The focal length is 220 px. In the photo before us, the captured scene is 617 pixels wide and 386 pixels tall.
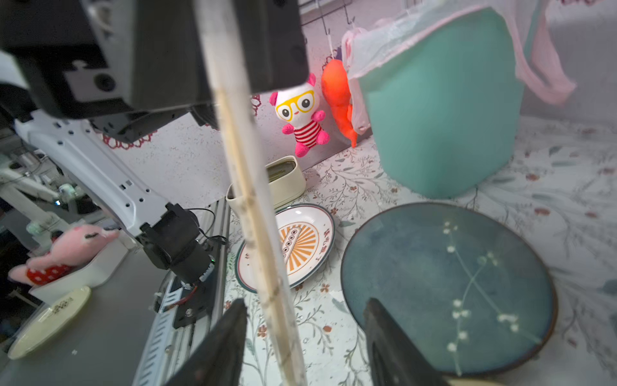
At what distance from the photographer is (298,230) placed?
0.438 meters

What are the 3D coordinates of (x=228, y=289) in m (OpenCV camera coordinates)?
(-0.143, 0.172, 0.394)

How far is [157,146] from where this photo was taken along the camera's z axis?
621 mm

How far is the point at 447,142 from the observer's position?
0.311 m

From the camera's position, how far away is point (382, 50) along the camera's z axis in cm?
27.5

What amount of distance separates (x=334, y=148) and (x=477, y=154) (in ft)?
1.304

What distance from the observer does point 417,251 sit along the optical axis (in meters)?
0.304

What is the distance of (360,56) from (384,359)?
0.342 metres

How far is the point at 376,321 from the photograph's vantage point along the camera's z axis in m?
0.081

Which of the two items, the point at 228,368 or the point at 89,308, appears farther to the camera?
the point at 89,308

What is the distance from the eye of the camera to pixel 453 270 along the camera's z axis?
0.266 meters

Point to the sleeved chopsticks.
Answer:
(252, 217)

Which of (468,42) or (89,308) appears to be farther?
(89,308)

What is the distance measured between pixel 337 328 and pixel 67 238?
70.2 centimetres

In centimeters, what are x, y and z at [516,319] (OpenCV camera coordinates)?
(19.7, 11.4, 20.1)

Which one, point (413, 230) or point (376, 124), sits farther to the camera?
point (376, 124)

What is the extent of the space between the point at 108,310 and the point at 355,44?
703 millimetres

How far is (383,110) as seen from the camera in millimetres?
354
